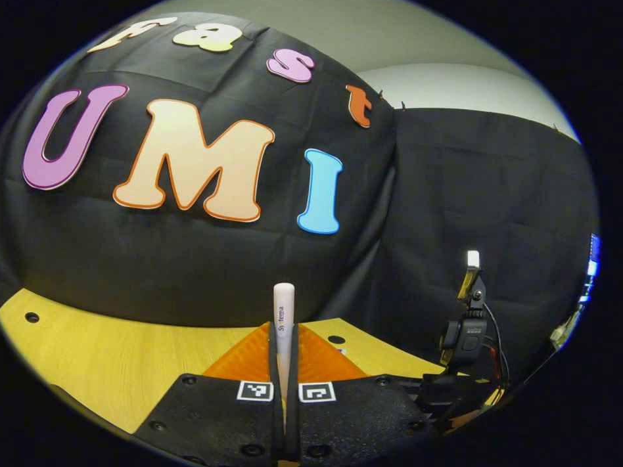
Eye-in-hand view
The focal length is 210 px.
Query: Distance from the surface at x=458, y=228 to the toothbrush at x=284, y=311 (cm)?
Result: Around 88.6 cm
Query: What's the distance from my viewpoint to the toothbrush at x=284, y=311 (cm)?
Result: Around 12.6 cm
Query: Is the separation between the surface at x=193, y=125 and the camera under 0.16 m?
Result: No
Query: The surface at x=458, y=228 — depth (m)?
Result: Around 0.731 m
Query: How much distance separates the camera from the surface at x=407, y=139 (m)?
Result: Around 0.832 m
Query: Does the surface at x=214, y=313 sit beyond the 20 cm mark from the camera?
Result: Yes
